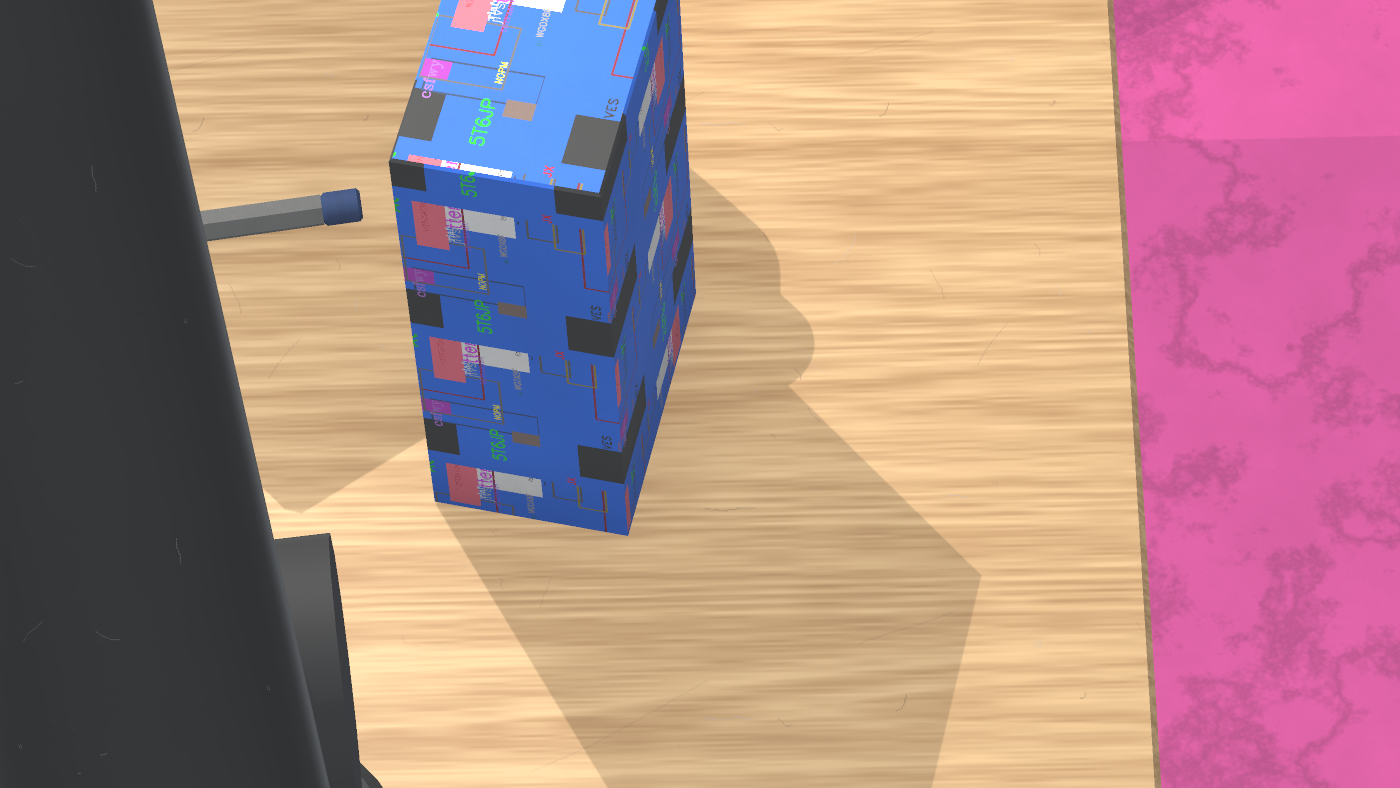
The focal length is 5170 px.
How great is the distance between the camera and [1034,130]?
1.584 metres

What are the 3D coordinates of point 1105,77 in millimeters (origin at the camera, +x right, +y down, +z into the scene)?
(125, -98, 1595)

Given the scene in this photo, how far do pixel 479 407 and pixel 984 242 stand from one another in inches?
7.21

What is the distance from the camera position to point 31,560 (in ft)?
2.892

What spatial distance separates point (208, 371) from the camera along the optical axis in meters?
0.894

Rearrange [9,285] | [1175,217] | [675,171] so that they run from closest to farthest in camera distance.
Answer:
1. [9,285]
2. [675,171]
3. [1175,217]

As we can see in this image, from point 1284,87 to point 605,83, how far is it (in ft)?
4.194

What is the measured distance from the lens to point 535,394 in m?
1.454

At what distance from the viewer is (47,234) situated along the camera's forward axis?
87.6 cm

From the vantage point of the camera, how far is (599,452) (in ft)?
4.827

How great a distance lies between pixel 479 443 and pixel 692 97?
166 millimetres

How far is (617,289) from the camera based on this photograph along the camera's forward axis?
1.416 m

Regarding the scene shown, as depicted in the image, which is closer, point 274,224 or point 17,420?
point 17,420

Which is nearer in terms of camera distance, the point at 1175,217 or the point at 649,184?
the point at 649,184

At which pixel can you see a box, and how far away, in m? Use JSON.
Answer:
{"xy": [546, 250], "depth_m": 1.393}

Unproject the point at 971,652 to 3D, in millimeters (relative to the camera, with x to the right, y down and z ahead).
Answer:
(78, 74, 1481)

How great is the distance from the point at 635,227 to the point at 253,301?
17.6 centimetres

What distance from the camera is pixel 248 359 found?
154.5 cm
